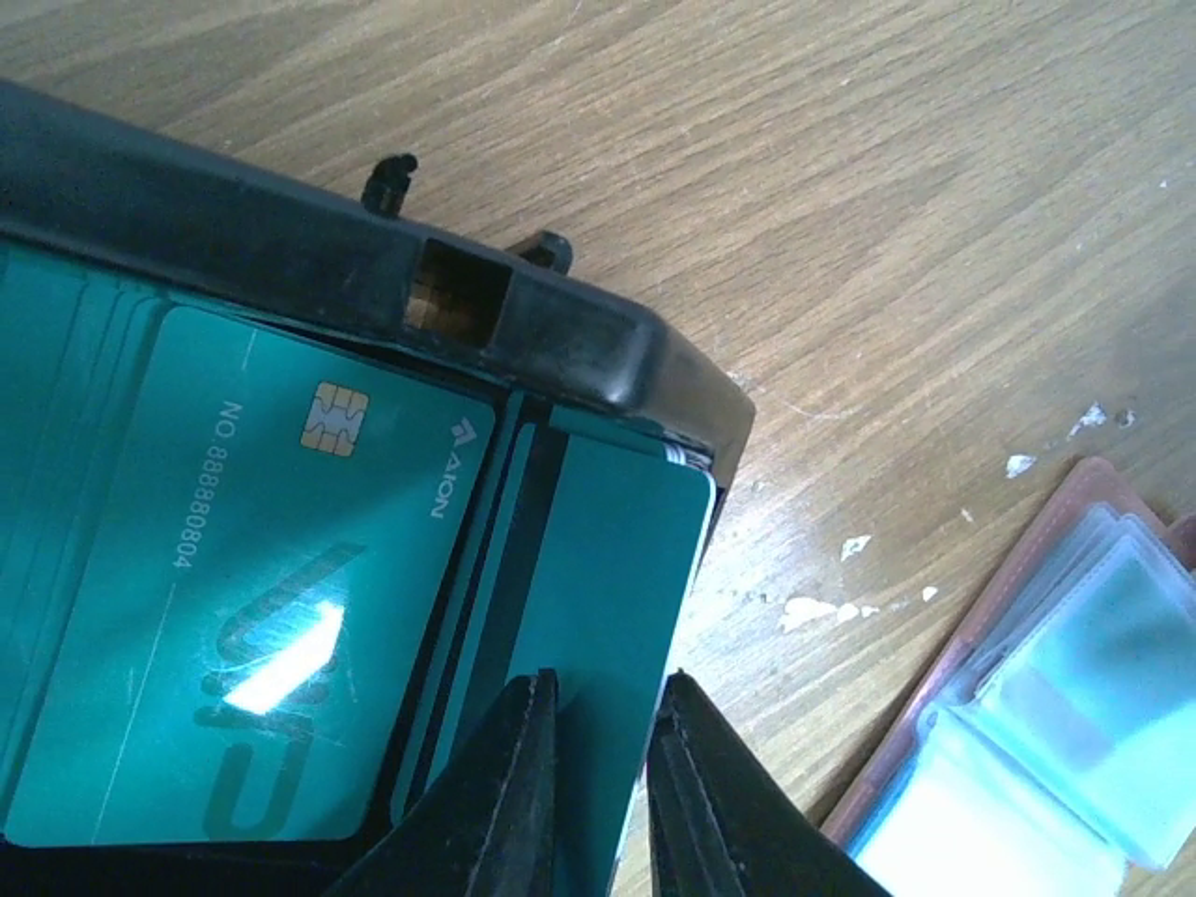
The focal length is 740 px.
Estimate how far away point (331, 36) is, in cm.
11.9
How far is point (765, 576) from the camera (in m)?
0.162
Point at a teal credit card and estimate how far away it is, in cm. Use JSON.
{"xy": [292, 481], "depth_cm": 10.8}
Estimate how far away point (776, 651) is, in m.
0.167
